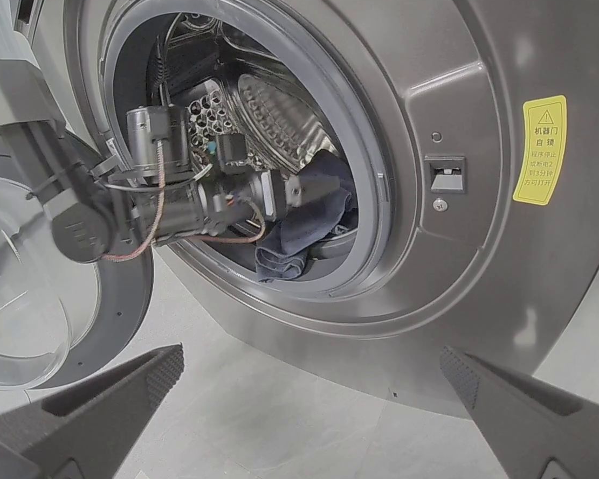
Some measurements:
Question: So how far away from us is the surface at (524, 108) in this picture?
(A) 46 mm
(B) 90 mm
Answer: (B)

Question: Next: the surface at (100, 334) or the surface at (390, 137), which is closer to the camera?
(A) the surface at (100, 334)
(B) the surface at (390, 137)
Answer: (B)

Question: Which is the more faraway one, the surface at (440, 32) or the surface at (343, 323)?
(A) the surface at (343, 323)
(B) the surface at (440, 32)
Answer: (A)

Question: Find the depth of the surface at (126, 297).
(A) 148 mm
(B) 243 mm
(C) 399 mm
Answer: (C)

Question: What's the z-distance of the surface at (361, 342) from the camera?
(A) 523 mm
(B) 204 mm
(C) 327 mm
(D) 835 mm
Answer: (C)

